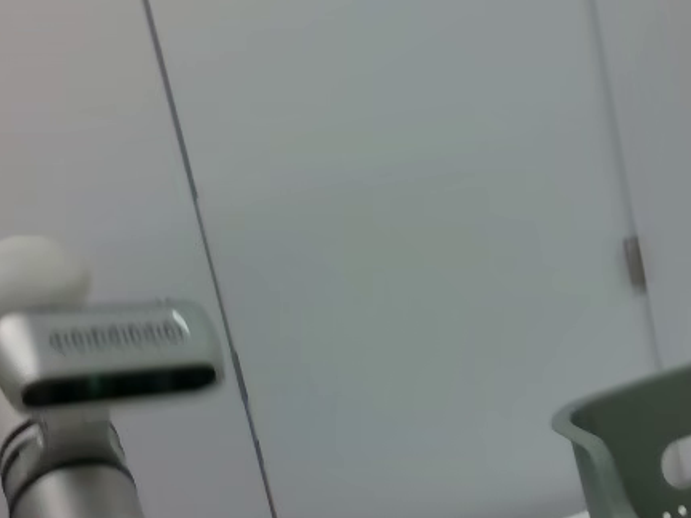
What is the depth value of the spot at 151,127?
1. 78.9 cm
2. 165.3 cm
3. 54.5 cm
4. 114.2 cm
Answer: 1. 78.9 cm
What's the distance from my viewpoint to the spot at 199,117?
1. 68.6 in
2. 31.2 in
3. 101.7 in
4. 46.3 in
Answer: 2. 31.2 in
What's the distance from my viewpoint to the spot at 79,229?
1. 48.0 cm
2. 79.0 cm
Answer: 2. 79.0 cm
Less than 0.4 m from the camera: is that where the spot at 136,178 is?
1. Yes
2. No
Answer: 2. No
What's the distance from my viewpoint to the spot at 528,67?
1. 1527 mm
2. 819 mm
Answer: 2. 819 mm
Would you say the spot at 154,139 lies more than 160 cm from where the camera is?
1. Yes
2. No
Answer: 2. No
